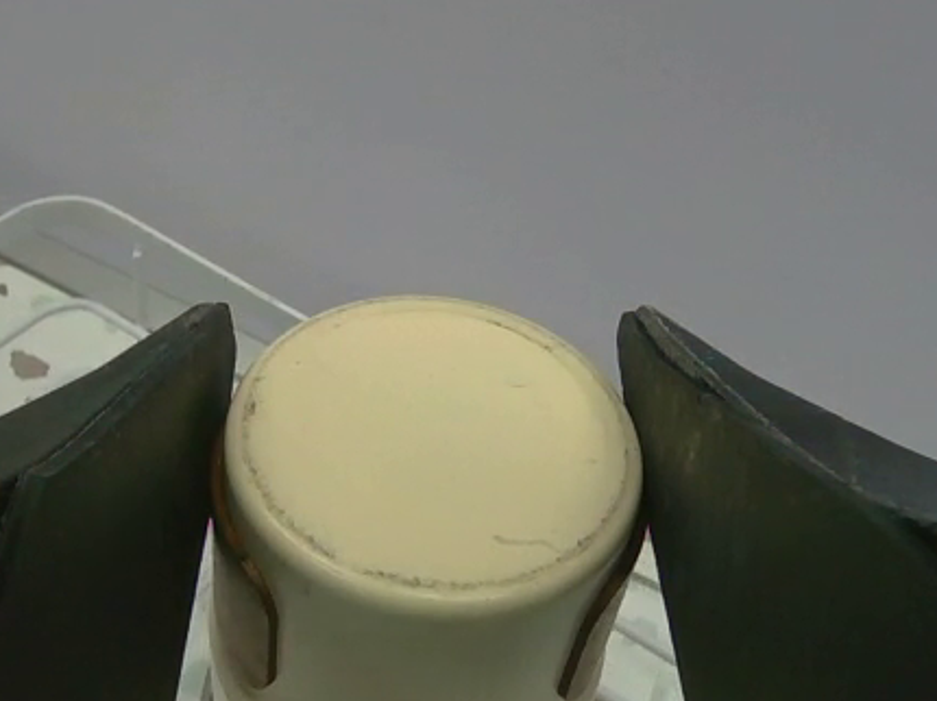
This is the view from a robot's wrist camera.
Give the straight-line distance between the small cream cup and the tool tip. Use millimetres. Reply in plain English.
Looks like 33mm.
